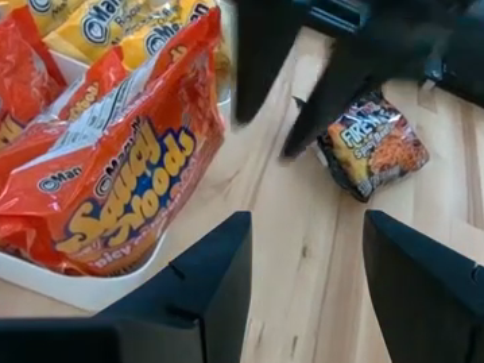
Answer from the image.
Operator: Which way would a fan aimed from the yellow packet at (115, 8) at the orange-red packet at (10, 82) push the air, left or right as seen by the camera?
(A) left (B) right
Robot: (A)
Operator: If a gradient fades the image to black at its top edge, which of the orange-red packet at (10, 82) or the yellow packet at (115, 8) would be dimmed more?
(A) the orange-red packet (B) the yellow packet
Robot: (B)
Operator: If you had to point to where the orange-red packet at (10, 82) isn't, would you point right or left of centre?
(A) left (B) right
Robot: (B)
